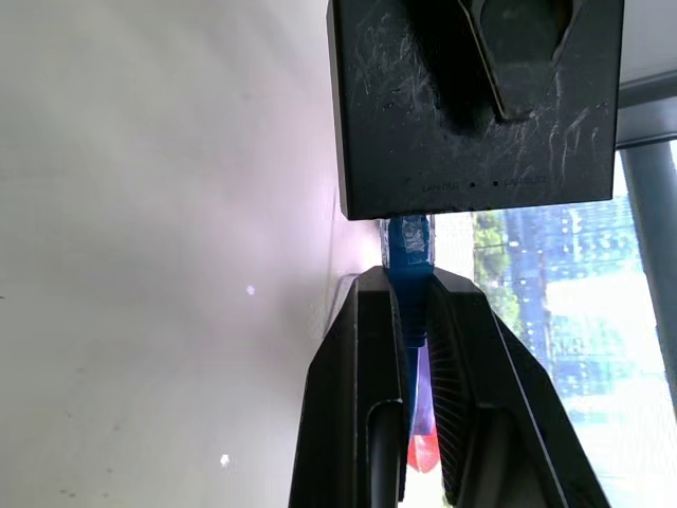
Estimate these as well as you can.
Tell me if the surface at (437,381) is nearer to the camera than 4.2 inches. Answer yes or no.
yes
So is the surface at (220,39) further from the camera than 10 inches, would you say? Answer yes or no.
no
Give me the depth of the surface at (427,112). (Unit: inches) Leave out the unit.
2.8
Which is nearest the camera out of the surface at (450,107) and the surface at (337,259)?
surface at (450,107)
What's the as-the-crow-flies distance from the surface at (337,259) to the surface at (450,107) (inches)? Leave out the unit.
9.2
Estimate depth: the surface at (501,88). (Unit: inches) Leave out the unit.
2.6
Distance from the surface at (437,381) to the surface at (510,170) (inches)? Leave out the unit.
1.6
